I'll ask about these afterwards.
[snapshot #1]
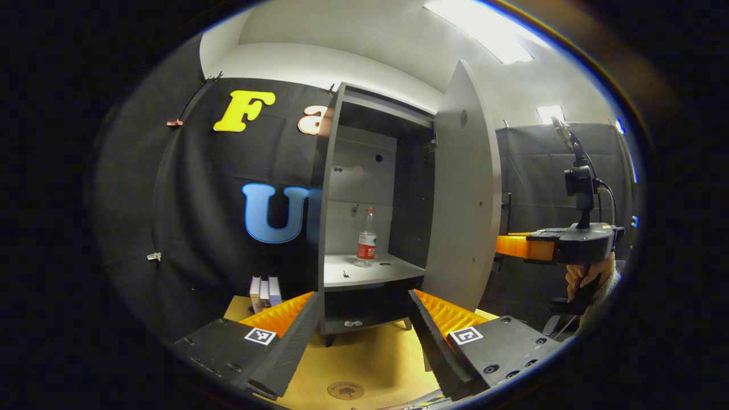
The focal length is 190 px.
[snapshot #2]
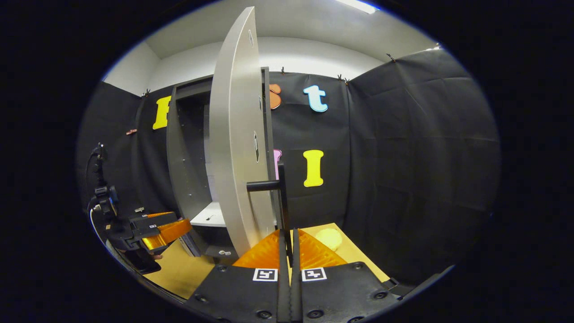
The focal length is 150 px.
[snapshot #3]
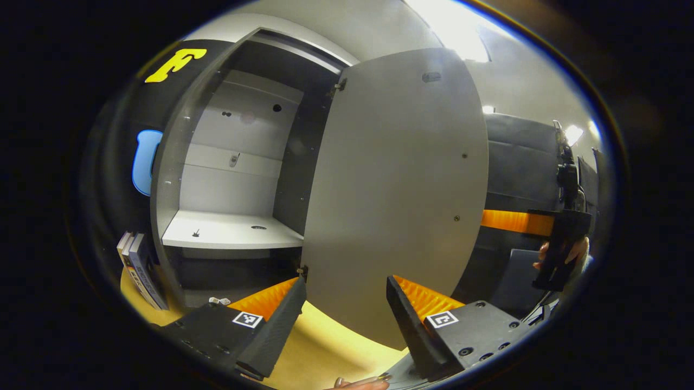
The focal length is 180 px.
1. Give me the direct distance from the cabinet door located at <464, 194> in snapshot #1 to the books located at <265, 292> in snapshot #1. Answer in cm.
66.9
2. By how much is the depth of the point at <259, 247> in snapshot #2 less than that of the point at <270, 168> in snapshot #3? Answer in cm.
49.6
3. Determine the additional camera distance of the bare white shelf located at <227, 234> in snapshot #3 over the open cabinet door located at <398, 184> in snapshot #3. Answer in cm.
6.1
